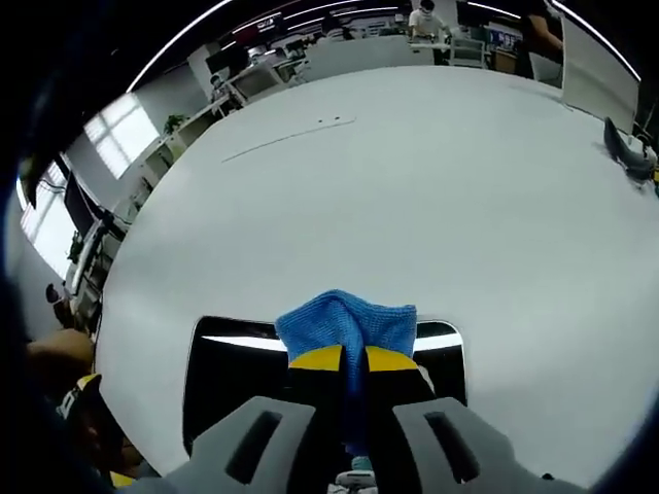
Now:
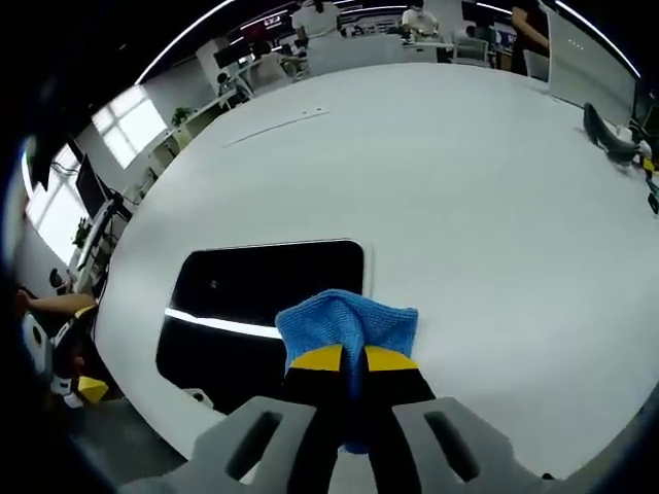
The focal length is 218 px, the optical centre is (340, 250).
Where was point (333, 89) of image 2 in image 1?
[343, 94]
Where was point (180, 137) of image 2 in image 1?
[174, 145]
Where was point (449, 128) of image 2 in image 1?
[495, 151]
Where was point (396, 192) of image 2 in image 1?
[470, 245]
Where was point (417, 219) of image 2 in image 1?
[498, 283]
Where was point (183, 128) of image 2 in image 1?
[176, 135]
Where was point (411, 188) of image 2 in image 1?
[483, 239]
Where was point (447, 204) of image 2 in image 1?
[521, 260]
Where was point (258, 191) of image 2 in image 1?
[281, 232]
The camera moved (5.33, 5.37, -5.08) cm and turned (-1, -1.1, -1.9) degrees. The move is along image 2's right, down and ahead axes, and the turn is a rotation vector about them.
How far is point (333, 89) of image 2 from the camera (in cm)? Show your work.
Same point in image 1: (343, 94)
Lens distortion: too large to triangulate
Estimated depth ≈ 51.1 cm
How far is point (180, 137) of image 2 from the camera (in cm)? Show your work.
Same point in image 1: (174, 145)
Lens distortion: too large to triangulate
Estimated depth ≈ 251.8 cm
